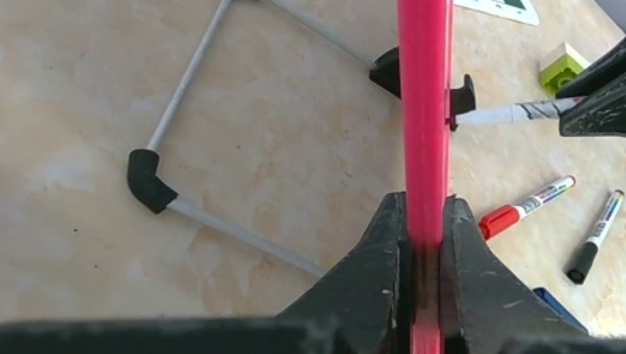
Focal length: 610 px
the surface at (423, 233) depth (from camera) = 4 inches
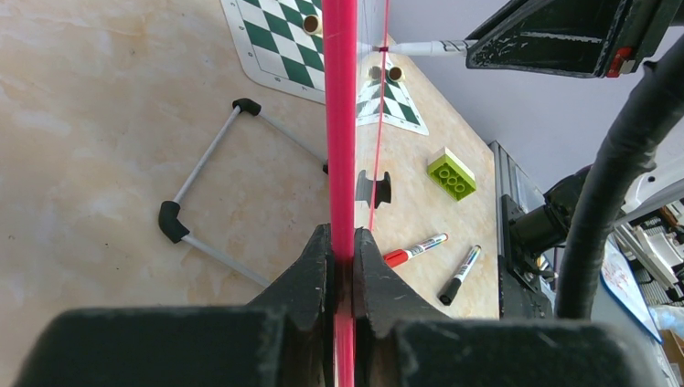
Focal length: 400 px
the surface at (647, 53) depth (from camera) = 9 inches
